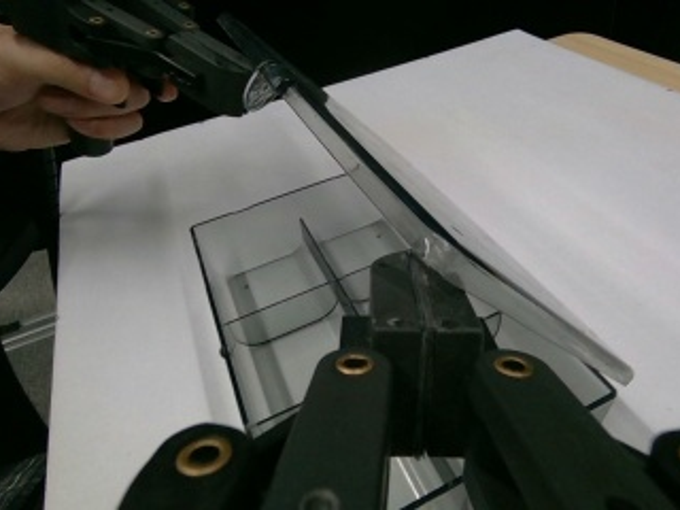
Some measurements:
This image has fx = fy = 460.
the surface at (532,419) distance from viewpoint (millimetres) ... 57
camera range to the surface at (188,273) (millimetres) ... 304
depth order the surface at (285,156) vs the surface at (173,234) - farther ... surface at (285,156)
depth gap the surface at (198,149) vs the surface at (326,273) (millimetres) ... 157
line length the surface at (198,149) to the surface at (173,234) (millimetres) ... 120
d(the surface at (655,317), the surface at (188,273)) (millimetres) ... 270
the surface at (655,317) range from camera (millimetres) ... 226
